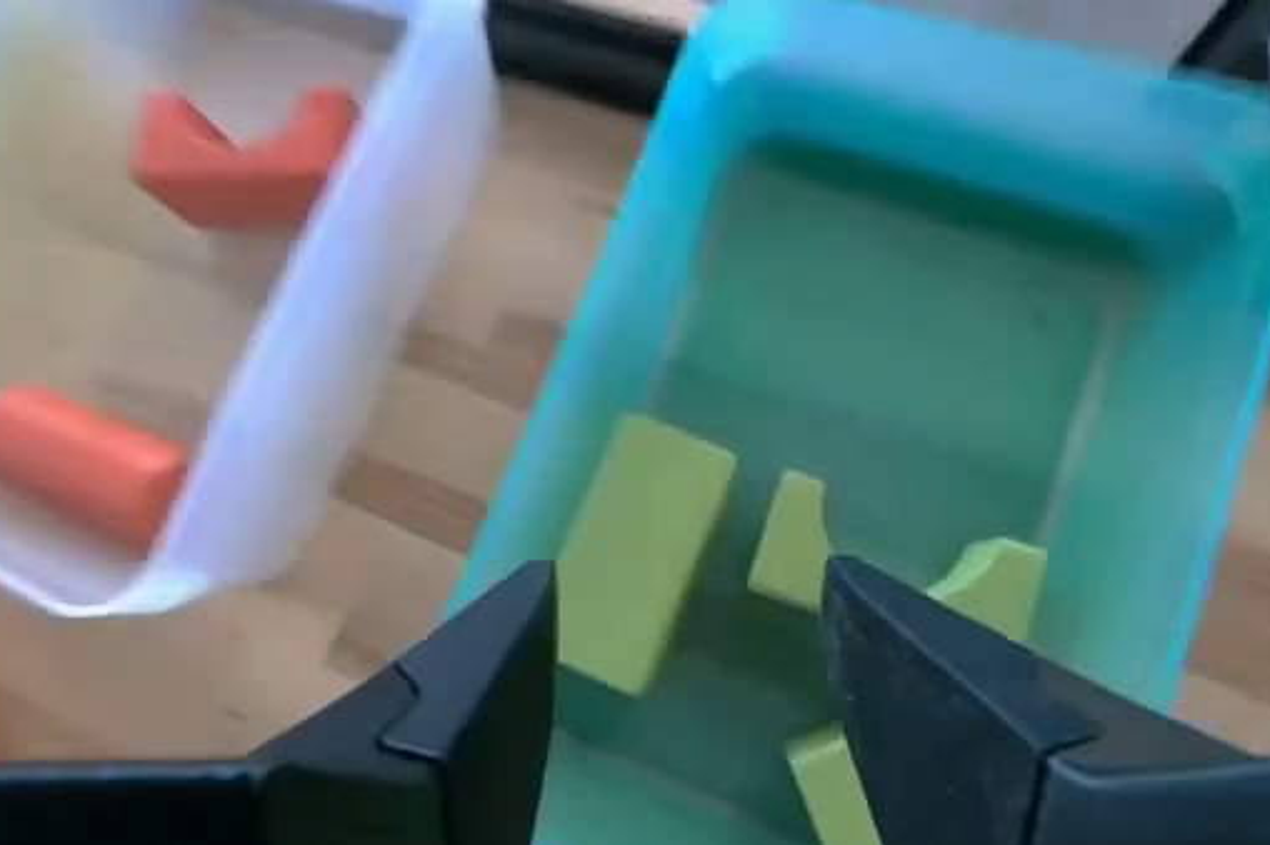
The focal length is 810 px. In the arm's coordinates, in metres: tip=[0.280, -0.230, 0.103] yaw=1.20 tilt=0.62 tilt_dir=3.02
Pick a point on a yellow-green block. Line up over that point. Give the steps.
Yellow-green block: at (653, 498)
Going straight down, the gripper lands at: (733, 622)
Gap right in the picture ≈ -0.016 m
Gap up in the picture ≈ 0.028 m
Picture right, in the arm's axes = (cos(yaw), sin(yaw)) = (cos(1.20), sin(1.20)) = (0.362, 0.932)
Picture up, in the arm's axes = (-sin(yaw), cos(yaw)) = (-0.932, 0.362)
Move = gap right × picture right + gap up × picture up = -0.016 × (0.362, 0.932) + 0.028 × (-0.932, 0.362) = (-0.032, -0.005) m
Goal = tip + move = (0.280, -0.230) + (-0.032, -0.005) = (0.248, -0.235) m
Distance to move = √((-0.032)² + (-0.005)²) = 0.032 m
Lined up before moving (within 0.02 m)? 0.032 ≥ 0.02, so no
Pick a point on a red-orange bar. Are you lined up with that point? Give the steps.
Red-orange bar: at (71, 458)
Going straight down, the gripper lands at: (733, 622)
Gap right in the picture ≈ -0.179 m
Gap up in the picture ≈ 0.043 m
Picture right, in the arm's axes = (cos(yaw), sin(yaw)) = (cos(1.20), sin(1.20)) = (0.362, 0.932)
Picture up, in the arm's axes = (-sin(yaw), cos(yaw)) = (-0.932, 0.362)
Move = gap right × picture right + gap up × picture up = -0.179 × (0.362, 0.932) + 0.043 × (-0.932, 0.362) = (-0.105, -0.151) m
Goal = tip + move = (0.280, -0.230) + (-0.105, -0.151) = (0.175, -0.381) m
Distance to move = √((-0.105)² + (-0.151)²) = 0.184 m
Lined up (within 0.02 m)? 0.184 ≥ 0.02, so no
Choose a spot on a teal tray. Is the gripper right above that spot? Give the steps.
Teal tray: at (948, 271)
Going straight down, the gripper lands at: (733, 622)
Gap right in the picture ≈ 0.062 m
Gap up in the picture ≈ 0.096 m
Picture right, in the arm's axes = (cos(yaw), sin(yaw)) = (cos(1.20), sin(1.20)) = (0.362, 0.932)
Picture up, in the arm's axes = (-sin(yaw), cos(yaw)) = (-0.932, 0.362)
Move = gap right × picture right + gap up × picture up = 0.062 × (0.362, 0.932) + 0.096 × (-0.932, 0.362) = (-0.067, 0.093) m
Goal = tip + move = (0.280, -0.230) + (-0.067, 0.093) = (0.213, -0.137) m
Distance to move = √((-0.067)² + 0.093²) = 0.115 m
Lined up (within 0.02 m)? 0.115 ≥ 0.02, so no
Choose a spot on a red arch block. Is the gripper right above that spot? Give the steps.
Red arch block: at (238, 188)
Going straight down, the gripper lands at: (733, 622)
Gap right in the picture ≈ -0.137 m
Gap up in the picture ≈ 0.123 m
Picture right, in the arm's axes = (cos(yaw), sin(yaw)) = (cos(1.20), sin(1.20)) = (0.362, 0.932)
Picture up, in the arm's axes = (-sin(yaw), cos(yaw)) = (-0.932, 0.362)
Move = gap right × picture right + gap up × picture up = -0.137 × (0.362, 0.932) + 0.123 × (-0.932, 0.362) = (-0.164, -0.083) m
Goal = tip + move = (0.280, -0.230) + (-0.164, -0.083) = (0.116, -0.313) m
Distance to move = √((-0.164)² + (-0.083)²) = 0.184 m
Lined up (within 0.02 m)? 0.184 ≥ 0.02, so no
